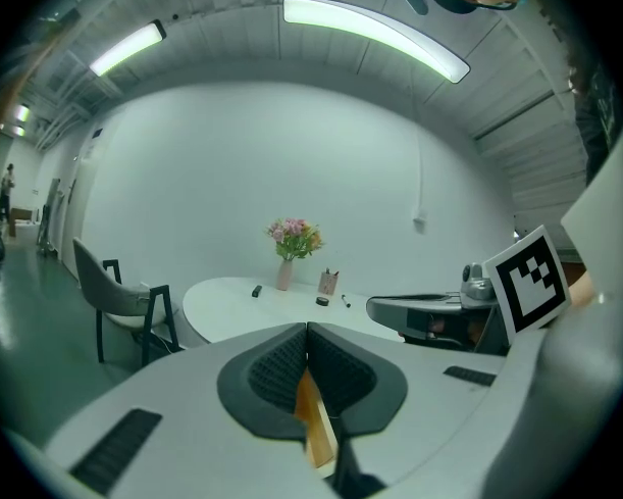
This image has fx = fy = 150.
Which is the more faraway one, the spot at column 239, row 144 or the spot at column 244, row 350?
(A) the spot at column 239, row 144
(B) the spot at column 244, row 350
(A) the spot at column 239, row 144
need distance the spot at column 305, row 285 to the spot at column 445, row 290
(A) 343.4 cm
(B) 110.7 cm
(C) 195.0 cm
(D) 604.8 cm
(B) 110.7 cm
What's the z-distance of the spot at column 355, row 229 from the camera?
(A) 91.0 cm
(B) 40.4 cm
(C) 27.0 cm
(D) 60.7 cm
(A) 91.0 cm
